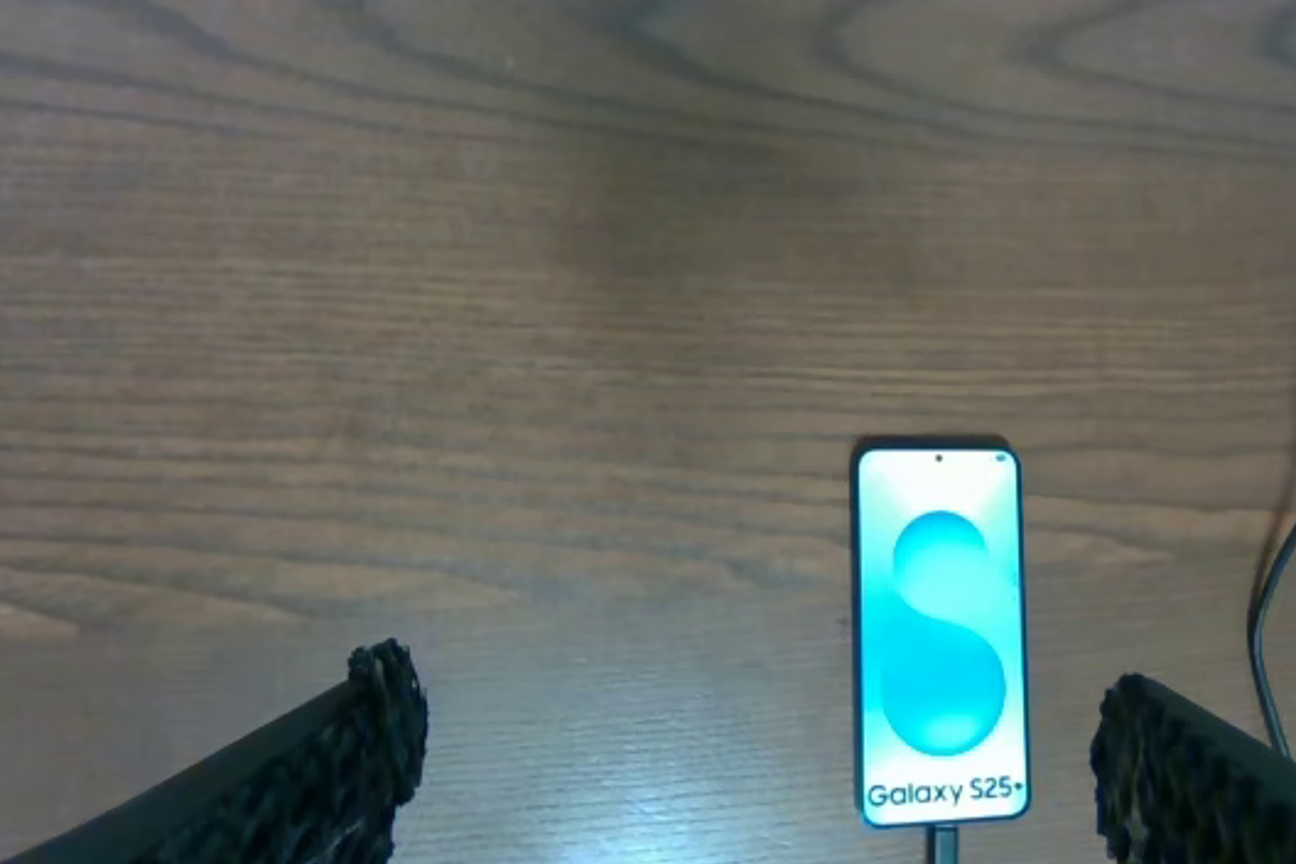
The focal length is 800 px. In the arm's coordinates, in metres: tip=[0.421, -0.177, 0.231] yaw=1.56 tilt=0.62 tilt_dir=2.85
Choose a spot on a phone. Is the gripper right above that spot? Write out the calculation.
Phone: at (936, 487)
Where the gripper would land: (641, 601)
Error right in the picture ≈ 0.122 m
Error up in the picture ≈ 0.048 m
Picture right, in the arm's axes = (cos(yaw), sin(yaw)) = (cos(1.56), sin(1.56)) = (0.011, 1.000)
Picture up, in the arm's axes = (-sin(yaw), cos(yaw)) = (-1.000, 0.011)
Move = error right × picture right + error up × picture up = 0.122 × (0.011, 1.000) + 0.048 × (-1.000, 0.011) = (-0.047, 0.123) m
Target = tip + move = (0.421, -0.177) + (-0.047, 0.123) = (0.374, -0.054) m
Distance to move = √((-0.047)² + 0.123²) = 0.132 m
Lined up (within 0.02 m)? 0.132 ≥ 0.02, so no
